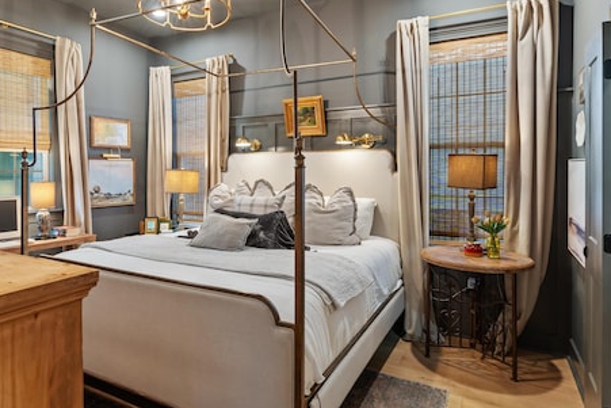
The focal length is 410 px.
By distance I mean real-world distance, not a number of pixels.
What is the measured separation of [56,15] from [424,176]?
12.6 ft

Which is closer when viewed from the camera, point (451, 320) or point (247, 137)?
point (451, 320)

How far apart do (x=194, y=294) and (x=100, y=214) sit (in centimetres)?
303

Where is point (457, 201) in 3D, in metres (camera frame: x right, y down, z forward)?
(1.27, -0.03, 3.61)

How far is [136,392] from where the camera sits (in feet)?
6.80

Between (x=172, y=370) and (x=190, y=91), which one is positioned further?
(x=190, y=91)

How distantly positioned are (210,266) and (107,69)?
319cm

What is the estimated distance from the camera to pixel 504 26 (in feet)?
11.0

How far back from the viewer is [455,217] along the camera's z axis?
3.62m

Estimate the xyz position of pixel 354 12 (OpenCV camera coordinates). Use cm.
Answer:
(45, -181, 386)

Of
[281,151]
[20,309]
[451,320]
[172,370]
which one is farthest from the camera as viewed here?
[281,151]

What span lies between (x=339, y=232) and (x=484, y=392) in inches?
55.0

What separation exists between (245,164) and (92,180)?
1.67m

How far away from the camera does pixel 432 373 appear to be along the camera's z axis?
296cm

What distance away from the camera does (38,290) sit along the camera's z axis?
74 centimetres

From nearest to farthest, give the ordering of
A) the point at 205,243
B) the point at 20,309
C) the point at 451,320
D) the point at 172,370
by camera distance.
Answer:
the point at 20,309 < the point at 172,370 < the point at 205,243 < the point at 451,320

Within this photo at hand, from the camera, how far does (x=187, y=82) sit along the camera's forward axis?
4.70 metres

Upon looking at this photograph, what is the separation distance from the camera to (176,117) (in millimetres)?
4783

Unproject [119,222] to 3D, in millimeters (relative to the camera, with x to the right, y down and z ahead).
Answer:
(-2151, 218, 4548)

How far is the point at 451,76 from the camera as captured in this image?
355 cm

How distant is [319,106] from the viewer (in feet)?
12.9

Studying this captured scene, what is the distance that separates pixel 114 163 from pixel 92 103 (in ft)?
2.24

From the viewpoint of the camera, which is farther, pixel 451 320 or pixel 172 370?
pixel 451 320
